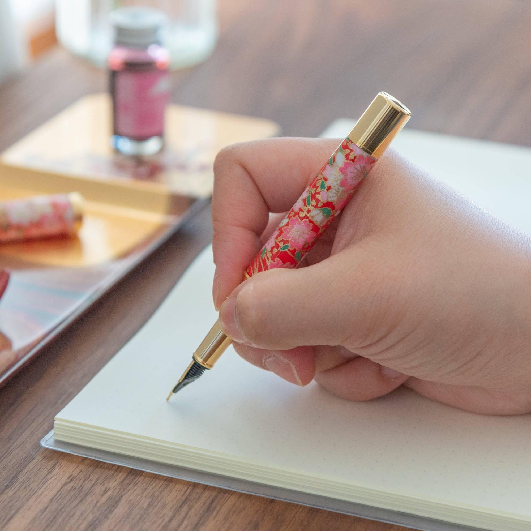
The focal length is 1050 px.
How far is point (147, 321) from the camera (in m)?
0.339
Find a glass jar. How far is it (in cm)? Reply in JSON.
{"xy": [138, 80], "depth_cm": 42.5}
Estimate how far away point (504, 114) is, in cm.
51.5
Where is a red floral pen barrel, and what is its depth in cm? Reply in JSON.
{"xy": [313, 209], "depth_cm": 28.4}
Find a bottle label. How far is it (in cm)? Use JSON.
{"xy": [140, 103], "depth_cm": 43.3}
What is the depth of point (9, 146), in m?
0.447
